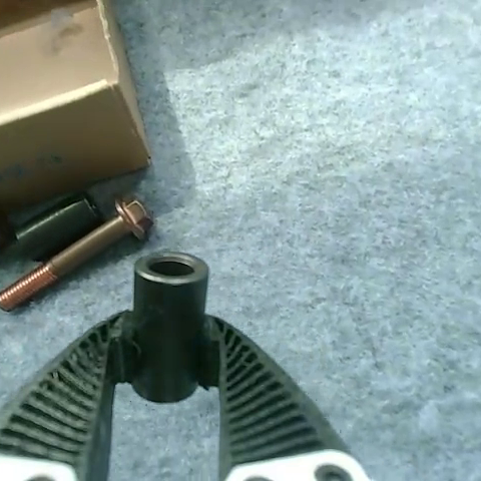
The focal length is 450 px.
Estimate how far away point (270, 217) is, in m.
0.189
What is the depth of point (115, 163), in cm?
20.1
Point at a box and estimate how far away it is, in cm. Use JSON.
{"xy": [53, 127], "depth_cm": 17.4}
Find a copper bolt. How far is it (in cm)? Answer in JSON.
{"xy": [133, 220], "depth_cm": 18.5}
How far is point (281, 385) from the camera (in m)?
0.094
